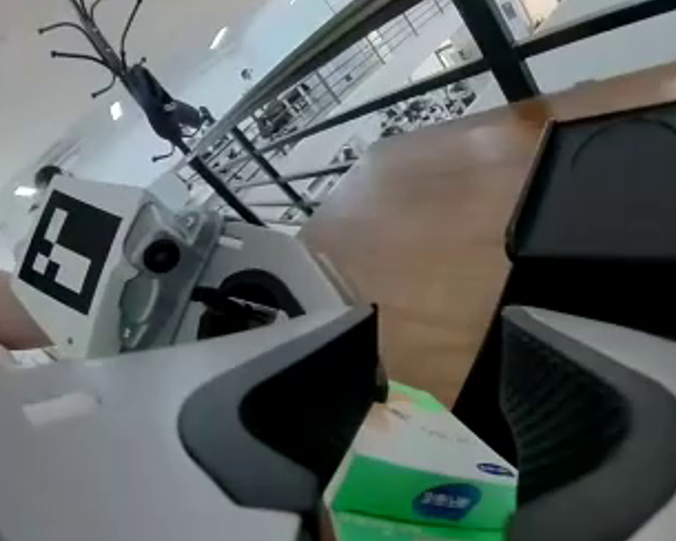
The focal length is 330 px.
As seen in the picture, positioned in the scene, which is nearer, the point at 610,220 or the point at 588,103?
the point at 610,220

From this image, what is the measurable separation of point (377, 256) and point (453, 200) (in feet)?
0.410

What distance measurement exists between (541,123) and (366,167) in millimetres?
382

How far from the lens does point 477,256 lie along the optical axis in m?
0.329

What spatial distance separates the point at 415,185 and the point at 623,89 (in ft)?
1.105

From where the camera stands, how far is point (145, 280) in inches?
6.94

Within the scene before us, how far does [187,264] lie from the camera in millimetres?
180

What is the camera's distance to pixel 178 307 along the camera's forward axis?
0.600 feet

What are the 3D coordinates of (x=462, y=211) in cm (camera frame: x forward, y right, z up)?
(38.7, 14.8, 6.6)

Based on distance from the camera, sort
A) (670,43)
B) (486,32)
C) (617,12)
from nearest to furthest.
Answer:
(617,12)
(486,32)
(670,43)

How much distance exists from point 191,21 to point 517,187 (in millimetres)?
5914

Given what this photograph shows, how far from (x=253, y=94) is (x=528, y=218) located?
3.735ft

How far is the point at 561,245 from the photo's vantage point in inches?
7.09

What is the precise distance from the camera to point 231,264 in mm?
182

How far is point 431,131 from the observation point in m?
0.585

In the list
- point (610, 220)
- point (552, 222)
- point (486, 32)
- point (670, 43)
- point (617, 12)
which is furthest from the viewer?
point (670, 43)

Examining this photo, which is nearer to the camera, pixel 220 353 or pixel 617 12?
pixel 220 353

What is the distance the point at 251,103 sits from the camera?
3.761 feet

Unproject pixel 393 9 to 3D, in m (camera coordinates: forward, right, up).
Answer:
(0.475, 0.074, 0.456)

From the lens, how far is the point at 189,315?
182 mm

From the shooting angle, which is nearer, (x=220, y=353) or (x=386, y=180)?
(x=220, y=353)

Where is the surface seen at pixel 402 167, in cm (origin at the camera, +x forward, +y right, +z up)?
(57.5, 11.0, 18.0)

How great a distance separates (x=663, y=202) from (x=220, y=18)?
6.111 meters
